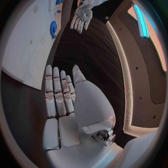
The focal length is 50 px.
how far away is point (112, 37) from the camera in this shot
Report lengths in meters. -> 1.427 m.
Range to point (84, 73)? Report lengths in meters. -> 0.684 m.
Tell me how far into the scene point (122, 63) sits, measured from the camera. Report lengths in meters. -> 1.175 m.
Estimate depth: point (120, 77). Report lengths in meters. -> 1.053 m.
Guess how far point (109, 39) is from the lens. Report lengths in meters. -> 1.225 m.
Compute the depth of point (87, 77) in camera coordinates. Report lengths in meters. -> 0.694 m.
Camera distance of point (96, 82)? Report lengths in meters. -> 0.739 m.
